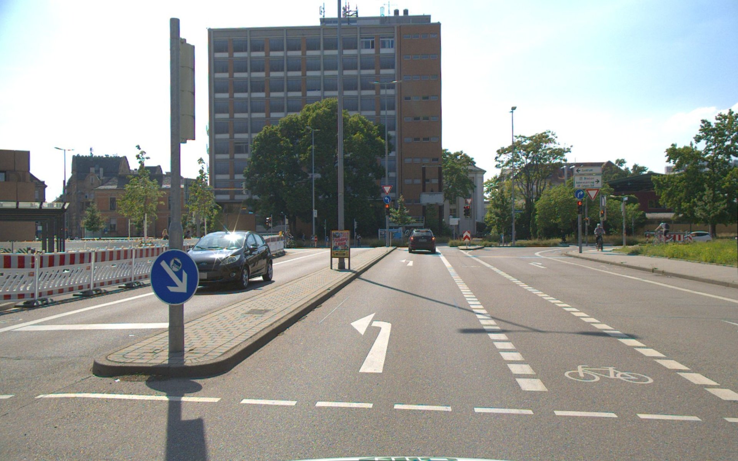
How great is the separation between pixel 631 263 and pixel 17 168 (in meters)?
43.8

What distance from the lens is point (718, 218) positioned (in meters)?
72.7

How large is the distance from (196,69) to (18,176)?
155 ft

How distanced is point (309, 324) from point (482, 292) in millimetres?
6424

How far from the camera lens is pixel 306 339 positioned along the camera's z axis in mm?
8497

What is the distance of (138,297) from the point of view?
1446cm

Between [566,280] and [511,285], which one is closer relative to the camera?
[511,285]

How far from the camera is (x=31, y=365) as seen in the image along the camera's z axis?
23.4 feet

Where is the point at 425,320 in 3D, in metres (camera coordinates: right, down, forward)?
(0.84, 1.50, 10.35)

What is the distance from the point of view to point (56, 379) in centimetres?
632

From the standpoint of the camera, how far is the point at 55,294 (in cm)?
1414

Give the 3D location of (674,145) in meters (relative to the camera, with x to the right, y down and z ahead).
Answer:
(37.39, -9.73, 77.46)

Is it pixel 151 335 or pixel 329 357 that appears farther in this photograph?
pixel 151 335

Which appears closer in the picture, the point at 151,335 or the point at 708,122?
the point at 151,335

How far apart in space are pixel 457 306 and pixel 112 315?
256 inches

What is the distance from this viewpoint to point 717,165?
77.6 metres

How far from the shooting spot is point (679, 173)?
249ft

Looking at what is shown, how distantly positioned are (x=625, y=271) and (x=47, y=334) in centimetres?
2045

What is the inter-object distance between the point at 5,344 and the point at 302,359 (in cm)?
452

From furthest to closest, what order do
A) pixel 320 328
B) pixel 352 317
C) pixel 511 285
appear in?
1. pixel 511 285
2. pixel 352 317
3. pixel 320 328

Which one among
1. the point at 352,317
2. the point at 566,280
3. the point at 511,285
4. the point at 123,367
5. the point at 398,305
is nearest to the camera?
the point at 123,367

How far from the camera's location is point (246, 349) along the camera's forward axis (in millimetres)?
7251

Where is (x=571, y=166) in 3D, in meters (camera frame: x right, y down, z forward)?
(12.37, -3.59, 39.09)
